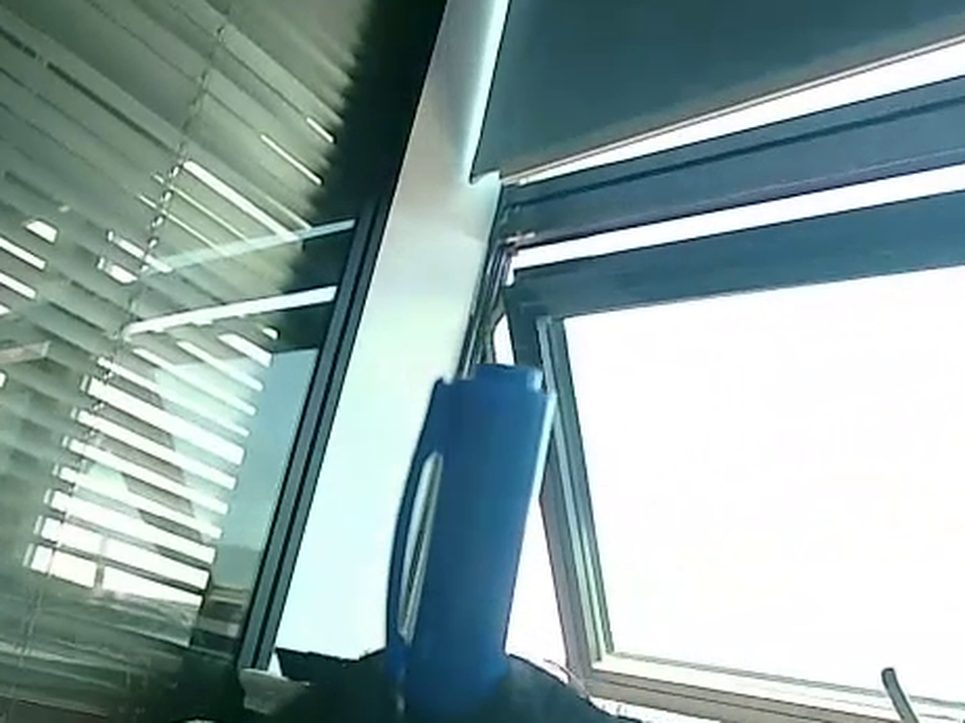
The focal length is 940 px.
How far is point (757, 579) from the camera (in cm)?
77.1
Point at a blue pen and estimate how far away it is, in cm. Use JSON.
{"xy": [450, 540], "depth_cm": 11.5}
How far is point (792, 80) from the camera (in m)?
0.688
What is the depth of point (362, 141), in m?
0.886
